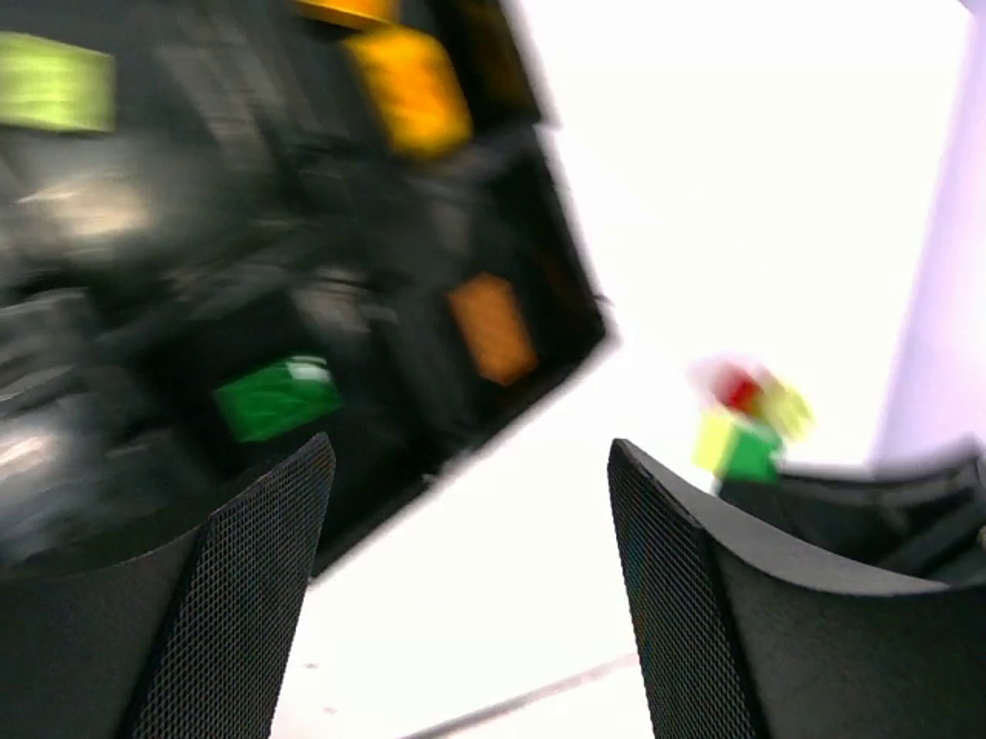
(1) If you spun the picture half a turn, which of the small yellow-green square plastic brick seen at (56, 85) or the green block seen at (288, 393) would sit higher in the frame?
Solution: The green block
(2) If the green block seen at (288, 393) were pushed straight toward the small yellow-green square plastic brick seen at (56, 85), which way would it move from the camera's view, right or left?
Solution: Left
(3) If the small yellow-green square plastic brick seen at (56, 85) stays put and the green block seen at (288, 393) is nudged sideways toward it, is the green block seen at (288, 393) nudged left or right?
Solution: Left
